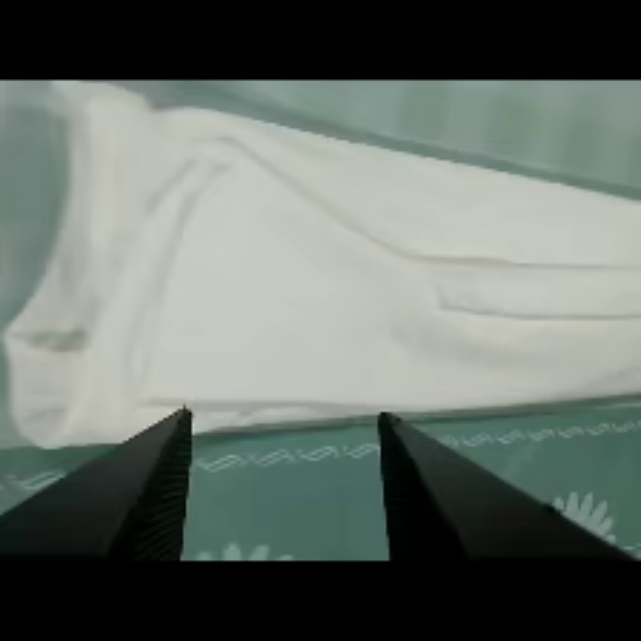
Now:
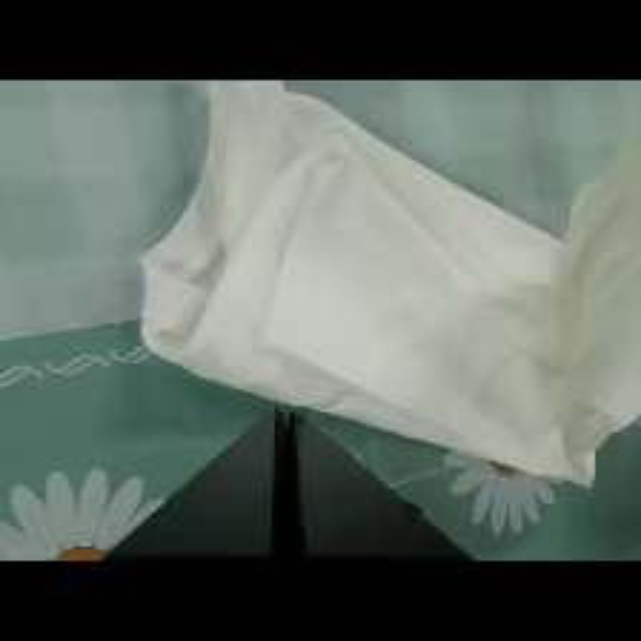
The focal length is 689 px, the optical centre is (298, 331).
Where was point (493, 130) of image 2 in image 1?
out of view
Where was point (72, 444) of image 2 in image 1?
[276, 525]
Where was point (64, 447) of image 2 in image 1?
[269, 526]
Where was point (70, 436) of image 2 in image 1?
[275, 518]
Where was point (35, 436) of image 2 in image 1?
[252, 515]
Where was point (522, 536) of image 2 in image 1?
out of view
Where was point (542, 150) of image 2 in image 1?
out of view
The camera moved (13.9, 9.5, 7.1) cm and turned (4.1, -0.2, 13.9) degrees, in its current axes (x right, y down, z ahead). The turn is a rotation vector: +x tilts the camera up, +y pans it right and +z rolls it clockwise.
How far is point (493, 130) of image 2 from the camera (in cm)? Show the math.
Same point in image 1: out of view, so can't triangulate
Depth by eye ≈ 51.1 cm
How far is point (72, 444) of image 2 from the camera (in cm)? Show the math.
Same point in image 1: (276, 525)
Lens distortion: small
Corrected for the turn = (276, 525) rotated by (-4.1, 0.2, -13.9) degrees = (332, 578)
Parallax in x = 332 - 72 = 260 px
Pixels from centre = 332 - 298 = 34 px
Depth = (focal length · move right - pixels from centre · move ahead) / parallax = (689 · 13.9 - 34 · 7.1) / 260 = (9577.1 - 241.4) / 260 = 9335.7 / 260 = 35.9 cm
